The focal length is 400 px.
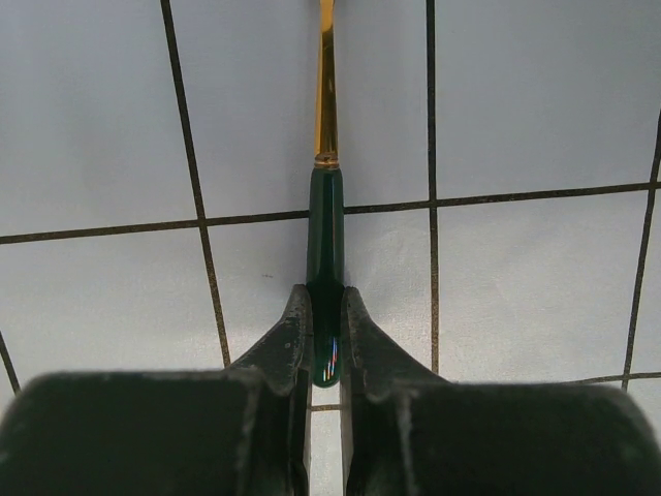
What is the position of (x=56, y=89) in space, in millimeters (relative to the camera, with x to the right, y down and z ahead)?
(-90, -52, 130)

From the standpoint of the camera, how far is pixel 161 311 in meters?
0.15

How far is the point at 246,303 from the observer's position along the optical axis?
0.15m

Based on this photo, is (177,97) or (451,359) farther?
(451,359)

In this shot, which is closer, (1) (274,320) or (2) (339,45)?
(2) (339,45)

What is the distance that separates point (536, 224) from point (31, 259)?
0.19 m

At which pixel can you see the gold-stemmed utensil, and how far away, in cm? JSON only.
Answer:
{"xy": [324, 223], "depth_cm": 13.8}

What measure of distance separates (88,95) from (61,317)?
8.2 cm

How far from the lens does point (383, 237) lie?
0.15m

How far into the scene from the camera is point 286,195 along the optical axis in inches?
5.62

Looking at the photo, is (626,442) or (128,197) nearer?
(626,442)

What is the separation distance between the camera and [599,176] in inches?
5.75

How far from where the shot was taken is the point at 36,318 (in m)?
0.15

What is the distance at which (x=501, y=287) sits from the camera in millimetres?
156

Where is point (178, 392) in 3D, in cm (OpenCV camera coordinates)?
(-1.3, 1.2, 3.3)

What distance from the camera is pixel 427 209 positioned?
14.7 cm

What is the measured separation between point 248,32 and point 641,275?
0.564 ft

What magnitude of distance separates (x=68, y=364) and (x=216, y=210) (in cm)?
8.7
